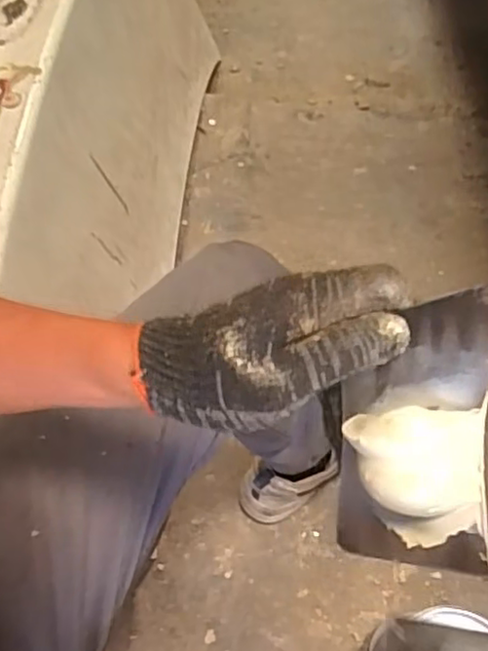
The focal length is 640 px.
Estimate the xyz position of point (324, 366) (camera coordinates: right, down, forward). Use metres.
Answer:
(0.036, 0.019, 0.284)

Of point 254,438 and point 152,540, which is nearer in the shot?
point 152,540

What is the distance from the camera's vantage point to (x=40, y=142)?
0.707 metres

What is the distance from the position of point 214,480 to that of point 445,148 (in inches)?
30.08

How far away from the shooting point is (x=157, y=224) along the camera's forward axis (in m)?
0.960

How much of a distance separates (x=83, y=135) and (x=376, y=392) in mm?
599

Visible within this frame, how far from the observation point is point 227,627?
2.662 ft

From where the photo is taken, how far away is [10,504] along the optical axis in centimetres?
44.5

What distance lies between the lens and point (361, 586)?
85.0cm

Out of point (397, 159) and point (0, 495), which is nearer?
point (0, 495)

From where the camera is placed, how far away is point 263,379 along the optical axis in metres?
0.279

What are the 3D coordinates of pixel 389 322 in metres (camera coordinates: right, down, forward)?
(0.065, -0.001, 0.292)

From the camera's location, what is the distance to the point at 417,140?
1246mm

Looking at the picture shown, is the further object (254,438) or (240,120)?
(240,120)

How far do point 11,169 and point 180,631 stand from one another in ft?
1.920

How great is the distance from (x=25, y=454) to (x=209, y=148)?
84.3 centimetres

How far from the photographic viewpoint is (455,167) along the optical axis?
1231 mm

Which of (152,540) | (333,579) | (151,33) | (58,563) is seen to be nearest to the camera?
(58,563)

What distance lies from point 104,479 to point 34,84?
1.481ft

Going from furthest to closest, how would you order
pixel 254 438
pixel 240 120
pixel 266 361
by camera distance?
pixel 240 120
pixel 254 438
pixel 266 361

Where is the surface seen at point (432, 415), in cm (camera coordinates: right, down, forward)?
(8.7, 4.2, 29.5)

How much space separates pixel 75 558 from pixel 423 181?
100.8 centimetres

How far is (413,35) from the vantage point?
4.636 ft
